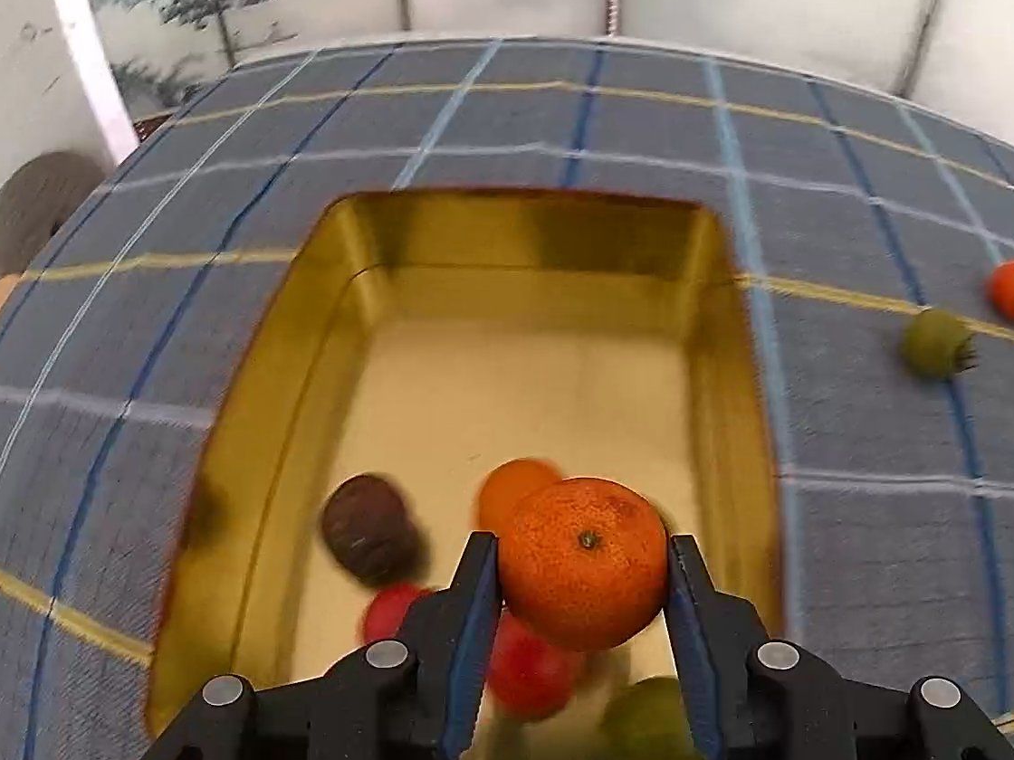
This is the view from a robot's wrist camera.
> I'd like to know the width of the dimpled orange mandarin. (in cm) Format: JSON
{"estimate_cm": 3.4}
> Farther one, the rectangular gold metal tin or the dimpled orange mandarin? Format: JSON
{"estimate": "rectangular gold metal tin"}
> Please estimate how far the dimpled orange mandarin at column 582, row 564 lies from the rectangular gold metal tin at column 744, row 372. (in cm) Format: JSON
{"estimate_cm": 10.6}
